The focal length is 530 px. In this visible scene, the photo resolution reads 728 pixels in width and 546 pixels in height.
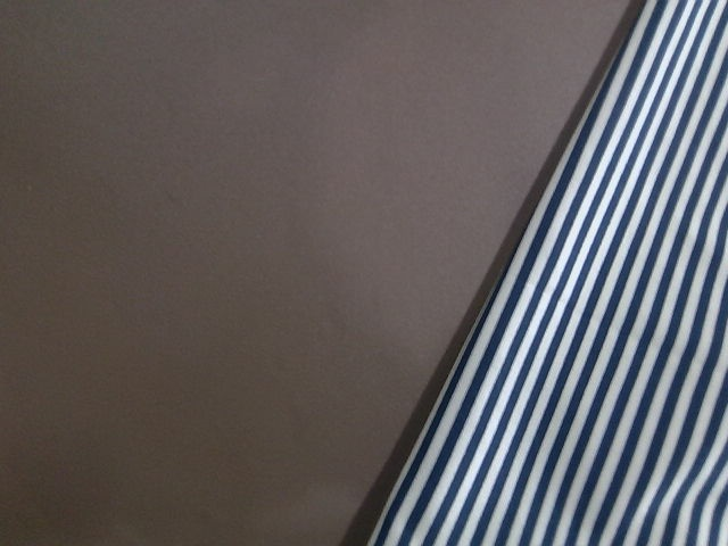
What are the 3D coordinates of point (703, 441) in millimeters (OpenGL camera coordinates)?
(103, -50, -160)

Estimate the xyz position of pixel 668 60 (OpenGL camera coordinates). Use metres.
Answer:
(0.100, 0.071, -0.173)

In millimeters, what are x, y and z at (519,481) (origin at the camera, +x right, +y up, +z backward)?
(46, -61, -157)

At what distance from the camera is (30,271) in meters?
0.154

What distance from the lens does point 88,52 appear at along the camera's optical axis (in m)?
0.161

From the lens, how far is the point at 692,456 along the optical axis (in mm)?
159

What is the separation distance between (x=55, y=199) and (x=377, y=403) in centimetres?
11.3

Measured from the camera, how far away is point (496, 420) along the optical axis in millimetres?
158

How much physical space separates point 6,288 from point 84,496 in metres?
0.064

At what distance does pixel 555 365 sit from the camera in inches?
6.33

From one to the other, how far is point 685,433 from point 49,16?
0.763 ft

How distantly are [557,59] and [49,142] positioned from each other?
0.526 feet

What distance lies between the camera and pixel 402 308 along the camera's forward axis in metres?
0.160

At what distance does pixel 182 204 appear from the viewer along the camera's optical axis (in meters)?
0.159

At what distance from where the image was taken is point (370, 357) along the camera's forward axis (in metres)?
0.158

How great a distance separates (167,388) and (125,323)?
23mm

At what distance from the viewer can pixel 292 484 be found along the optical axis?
6.05 inches

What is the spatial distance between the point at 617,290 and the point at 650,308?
12 mm
